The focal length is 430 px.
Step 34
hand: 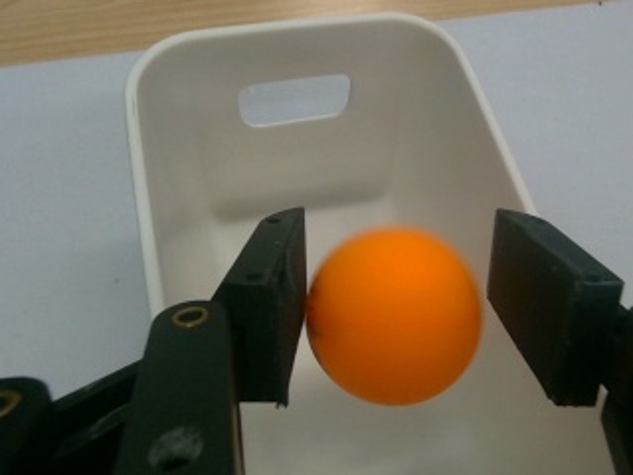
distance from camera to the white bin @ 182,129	15.1 centimetres.
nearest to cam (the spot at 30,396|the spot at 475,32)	The spot at 30,396.
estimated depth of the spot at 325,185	20.2 centimetres.
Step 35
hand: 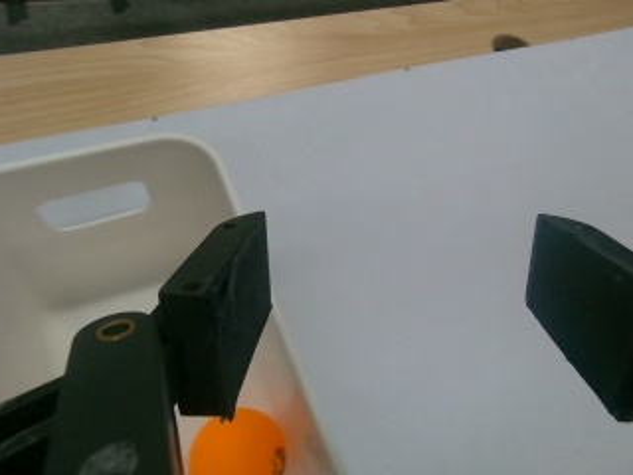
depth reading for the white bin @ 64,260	20.4 centimetres.
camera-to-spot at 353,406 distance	22.7 centimetres.
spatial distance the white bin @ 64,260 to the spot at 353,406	15.7 centimetres.
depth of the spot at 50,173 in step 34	22.6 centimetres.
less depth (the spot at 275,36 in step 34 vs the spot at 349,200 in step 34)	The spot at 275,36 in step 34.
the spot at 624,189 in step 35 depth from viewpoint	32.4 centimetres.
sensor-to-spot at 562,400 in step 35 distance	23.8 centimetres.
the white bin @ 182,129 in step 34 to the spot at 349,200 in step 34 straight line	9.0 centimetres.
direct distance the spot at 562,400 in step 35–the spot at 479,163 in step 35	17.3 centimetres.
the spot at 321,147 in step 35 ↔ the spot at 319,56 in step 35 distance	12.1 centimetres.
